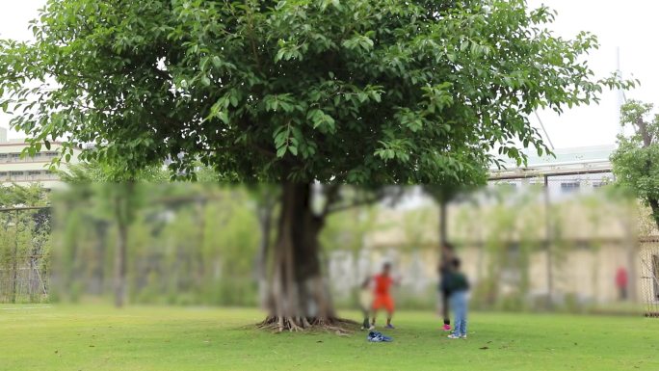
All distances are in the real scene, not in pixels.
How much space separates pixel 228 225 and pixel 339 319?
3.70ft

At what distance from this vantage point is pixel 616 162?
24.6 meters

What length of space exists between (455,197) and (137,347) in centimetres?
1033

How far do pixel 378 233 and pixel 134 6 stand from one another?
10.8 m

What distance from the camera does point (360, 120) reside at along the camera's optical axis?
502 inches

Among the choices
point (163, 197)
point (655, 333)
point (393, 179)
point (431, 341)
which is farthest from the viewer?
point (655, 333)

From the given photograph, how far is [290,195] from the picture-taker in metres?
2.96

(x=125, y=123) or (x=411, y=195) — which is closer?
(x=411, y=195)

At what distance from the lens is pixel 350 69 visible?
12078 mm

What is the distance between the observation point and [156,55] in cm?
1345

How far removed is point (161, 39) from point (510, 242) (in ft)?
35.5

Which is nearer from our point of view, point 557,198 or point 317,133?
point 557,198

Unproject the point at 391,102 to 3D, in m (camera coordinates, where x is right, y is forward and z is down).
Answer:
(1.07, 12.47, -1.43)

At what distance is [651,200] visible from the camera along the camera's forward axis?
2369 cm

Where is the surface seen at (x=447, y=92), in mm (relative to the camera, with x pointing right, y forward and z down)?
(1874, 11453, -1484)

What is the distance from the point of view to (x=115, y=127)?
14.2m

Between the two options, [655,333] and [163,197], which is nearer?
[163,197]

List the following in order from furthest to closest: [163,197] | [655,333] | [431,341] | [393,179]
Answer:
1. [655,333]
2. [393,179]
3. [431,341]
4. [163,197]

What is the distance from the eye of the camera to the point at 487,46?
1161 centimetres

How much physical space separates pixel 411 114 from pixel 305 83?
6.15ft

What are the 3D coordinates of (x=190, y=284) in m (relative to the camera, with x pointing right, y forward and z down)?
(-0.53, 2.76, 0.38)

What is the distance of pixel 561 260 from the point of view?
2.67 metres

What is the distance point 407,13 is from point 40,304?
71.9 ft
